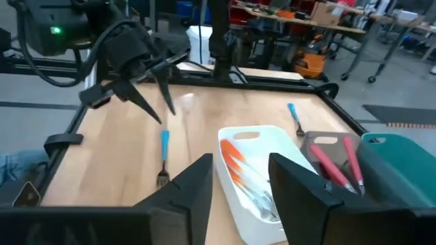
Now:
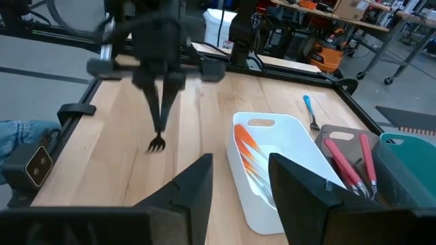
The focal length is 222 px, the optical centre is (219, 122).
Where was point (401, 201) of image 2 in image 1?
[389, 200]
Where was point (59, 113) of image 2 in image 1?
[46, 145]
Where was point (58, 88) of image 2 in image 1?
[46, 116]
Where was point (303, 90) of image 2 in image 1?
[287, 98]
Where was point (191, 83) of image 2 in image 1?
[176, 102]
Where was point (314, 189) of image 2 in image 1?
on the gripper
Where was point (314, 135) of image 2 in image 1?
[300, 142]
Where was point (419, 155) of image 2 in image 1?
[402, 151]
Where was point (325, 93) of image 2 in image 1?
[309, 99]
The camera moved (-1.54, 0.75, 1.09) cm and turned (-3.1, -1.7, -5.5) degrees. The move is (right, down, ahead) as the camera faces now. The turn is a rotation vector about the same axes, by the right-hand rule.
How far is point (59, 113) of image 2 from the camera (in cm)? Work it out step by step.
Match in image 1: (46, 145)
Lens distortion: small
Corrected for the turn = (46, 145) rotated by (3.1, 1.7, 5.5) degrees = (56, 117)
Disparity in y = 117 - 113 = 4 px, too small to triangulate
Estimated depth ≈ 40.5 cm
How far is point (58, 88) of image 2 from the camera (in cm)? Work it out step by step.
Match in image 1: (46, 116)
Lens distortion: small
Corrected for the turn = (46, 116) rotated by (3.1, 1.7, 5.5) degrees = (57, 88)
Disparity in x = 57 - 58 = -1 px, too small to triangulate
Estimated depth ≈ 170.2 cm
